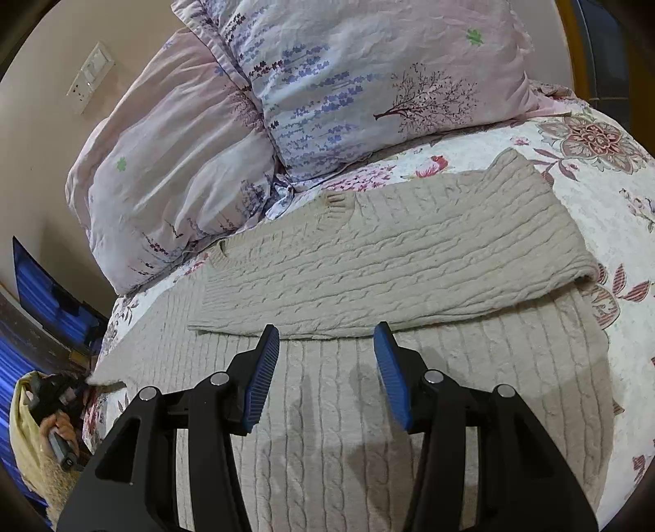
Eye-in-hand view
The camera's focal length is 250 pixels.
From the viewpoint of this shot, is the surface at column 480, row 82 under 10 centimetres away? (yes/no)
no
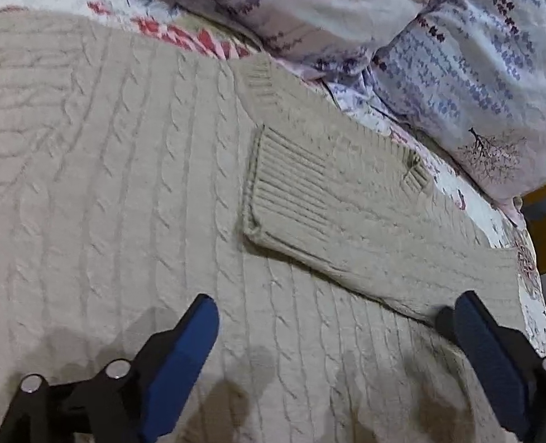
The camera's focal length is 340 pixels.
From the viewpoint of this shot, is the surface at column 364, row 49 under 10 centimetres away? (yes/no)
no
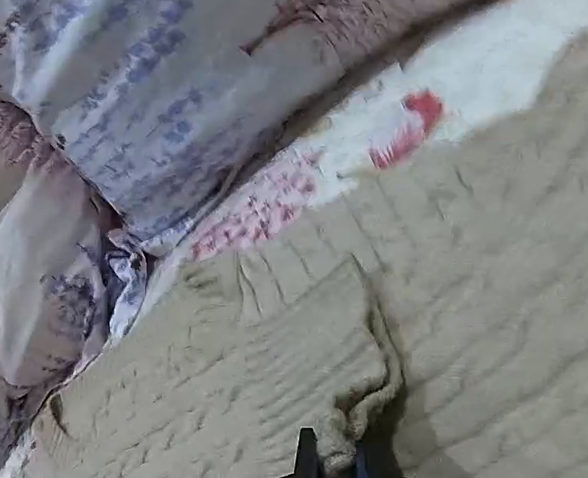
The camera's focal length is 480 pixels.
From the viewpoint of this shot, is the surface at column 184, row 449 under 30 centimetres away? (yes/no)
yes
